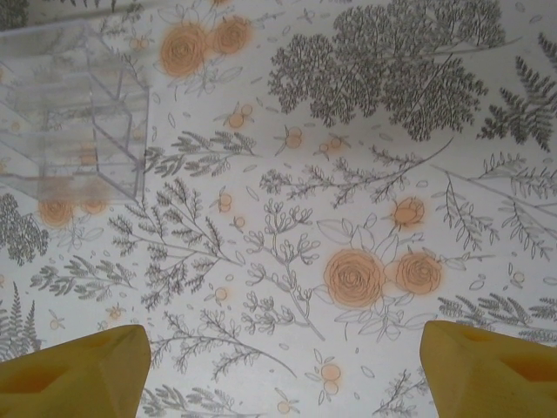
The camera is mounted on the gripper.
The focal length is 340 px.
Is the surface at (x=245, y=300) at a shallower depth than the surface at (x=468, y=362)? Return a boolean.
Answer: False
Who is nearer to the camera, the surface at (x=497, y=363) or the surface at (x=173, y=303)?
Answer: The surface at (x=497, y=363).
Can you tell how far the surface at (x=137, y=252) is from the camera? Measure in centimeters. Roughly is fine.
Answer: 27 cm.
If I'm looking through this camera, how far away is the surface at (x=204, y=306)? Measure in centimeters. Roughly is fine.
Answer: 25 cm.
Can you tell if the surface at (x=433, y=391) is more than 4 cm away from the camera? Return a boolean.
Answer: True
